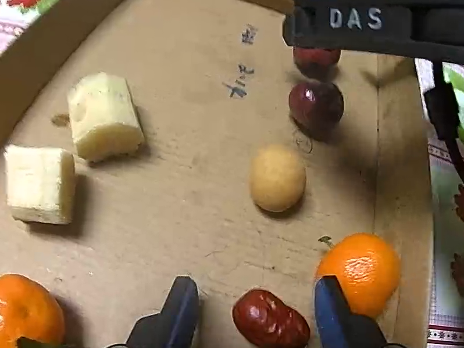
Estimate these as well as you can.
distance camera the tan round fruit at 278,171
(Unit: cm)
~14.7 centimeters

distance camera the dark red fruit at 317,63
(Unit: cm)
~20.5 centimeters

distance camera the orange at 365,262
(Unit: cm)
~12.6 centimeters

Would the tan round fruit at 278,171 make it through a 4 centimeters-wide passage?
yep

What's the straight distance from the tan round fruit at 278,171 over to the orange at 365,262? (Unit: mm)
~51 millimeters

